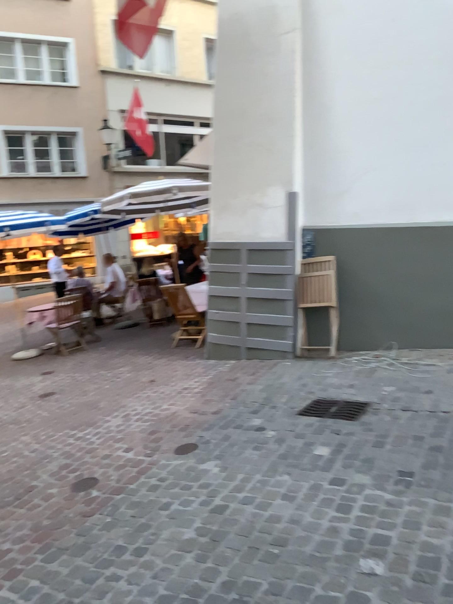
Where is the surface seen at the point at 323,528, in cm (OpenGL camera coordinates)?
(46, -109, -235)

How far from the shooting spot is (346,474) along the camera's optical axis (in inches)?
110

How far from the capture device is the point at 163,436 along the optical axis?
3.80 meters

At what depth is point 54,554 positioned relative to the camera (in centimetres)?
250

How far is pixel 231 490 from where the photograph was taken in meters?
2.83

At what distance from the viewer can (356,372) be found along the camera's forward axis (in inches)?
180

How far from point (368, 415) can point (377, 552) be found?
1528mm

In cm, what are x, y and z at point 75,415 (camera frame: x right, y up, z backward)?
(-137, -110, -460)

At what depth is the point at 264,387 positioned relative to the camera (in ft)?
15.0

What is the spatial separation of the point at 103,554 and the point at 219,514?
1.95 feet

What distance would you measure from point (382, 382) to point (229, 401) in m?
1.30

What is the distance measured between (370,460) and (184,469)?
1.15 m

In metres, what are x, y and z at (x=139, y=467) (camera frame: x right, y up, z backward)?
(-0.57, -1.14, -3.33)

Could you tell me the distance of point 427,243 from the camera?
15.6 feet

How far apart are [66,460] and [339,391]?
2.20m

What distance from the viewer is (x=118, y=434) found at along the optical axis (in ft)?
13.1

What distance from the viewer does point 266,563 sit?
2.18 metres
